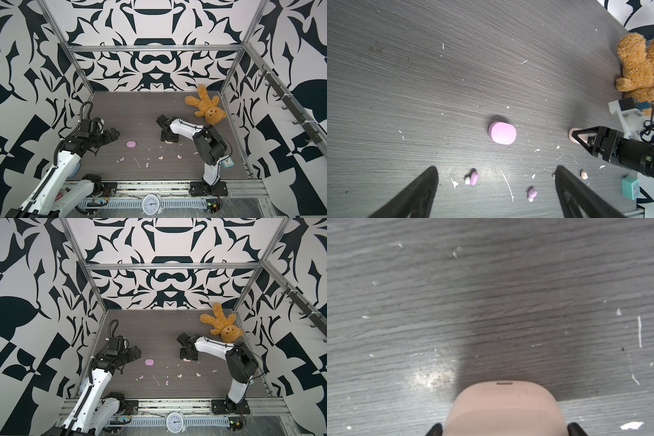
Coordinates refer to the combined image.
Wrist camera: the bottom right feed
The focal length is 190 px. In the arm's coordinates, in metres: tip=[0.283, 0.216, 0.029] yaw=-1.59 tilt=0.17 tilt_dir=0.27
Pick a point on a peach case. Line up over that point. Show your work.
Peach case: at (505, 432)
Going straight down, the gripper lands at: (506, 432)
Gap right in the image ≈ 0.000 m
Gap up in the image ≈ 0.009 m
Image right, in the arm's axes = (cos(yaw), sin(yaw)) = (cos(-1.59), sin(-1.59)) = (-0.019, -1.000)
Image up, in the arm's axes = (-sin(yaw), cos(yaw)) = (1.000, -0.019)
Move = gap right × image right + gap up × image up = 0.000 × (-0.019, -1.000) + 0.009 × (1.000, -0.019) = (0.009, 0.000) m
Target = tip + move = (0.283, 0.216) + (0.009, 0.000) = (0.292, 0.216) m
Distance to move = √(0.009² + 0.000²) = 0.009 m
Lined up to begin with (within 0.02 m)? 0.009 < 0.02, so yes
